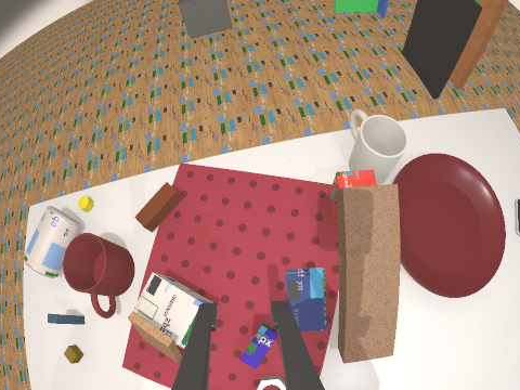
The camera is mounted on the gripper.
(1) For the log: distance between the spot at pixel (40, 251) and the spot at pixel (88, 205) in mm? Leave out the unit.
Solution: 123
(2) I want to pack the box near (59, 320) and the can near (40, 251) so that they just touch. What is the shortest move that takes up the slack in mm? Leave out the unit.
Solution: 68
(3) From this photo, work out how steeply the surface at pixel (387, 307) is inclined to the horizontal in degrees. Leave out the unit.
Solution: 22
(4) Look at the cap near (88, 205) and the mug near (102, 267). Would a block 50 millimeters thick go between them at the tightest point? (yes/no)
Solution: yes
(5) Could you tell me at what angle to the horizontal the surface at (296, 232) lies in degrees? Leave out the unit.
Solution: 0
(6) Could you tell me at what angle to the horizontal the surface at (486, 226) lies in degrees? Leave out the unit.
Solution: 27
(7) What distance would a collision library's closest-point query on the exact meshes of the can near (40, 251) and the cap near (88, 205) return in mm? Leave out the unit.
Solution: 24
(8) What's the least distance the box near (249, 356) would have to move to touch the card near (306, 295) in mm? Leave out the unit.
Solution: 10
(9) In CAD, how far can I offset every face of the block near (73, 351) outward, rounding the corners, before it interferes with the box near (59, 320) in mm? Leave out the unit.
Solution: 38
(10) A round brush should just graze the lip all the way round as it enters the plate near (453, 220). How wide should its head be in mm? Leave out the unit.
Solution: 225
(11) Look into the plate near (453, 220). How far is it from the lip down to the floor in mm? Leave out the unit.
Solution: 25
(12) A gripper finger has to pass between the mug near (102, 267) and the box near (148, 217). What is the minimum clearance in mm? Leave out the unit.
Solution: 51
